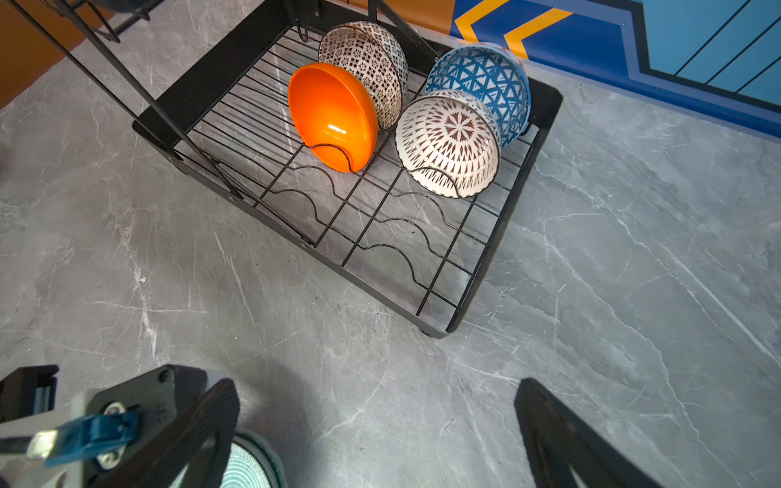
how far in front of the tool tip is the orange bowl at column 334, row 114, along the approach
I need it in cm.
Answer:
29.1 centimeters
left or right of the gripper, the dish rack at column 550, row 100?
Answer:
right
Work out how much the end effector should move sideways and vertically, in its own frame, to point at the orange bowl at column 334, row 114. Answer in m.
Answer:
0.051 meters left; 0.061 meters up
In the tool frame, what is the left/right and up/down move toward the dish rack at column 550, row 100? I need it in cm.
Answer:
19.6 centimeters right; 7.6 centimeters up
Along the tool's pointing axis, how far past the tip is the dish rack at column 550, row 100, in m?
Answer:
0.278 meters
